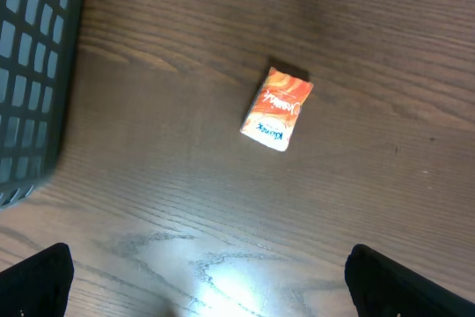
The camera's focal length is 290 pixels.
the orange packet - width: 4.6 centimeters
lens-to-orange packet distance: 28.5 centimeters
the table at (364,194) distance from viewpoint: 31.2 centimeters
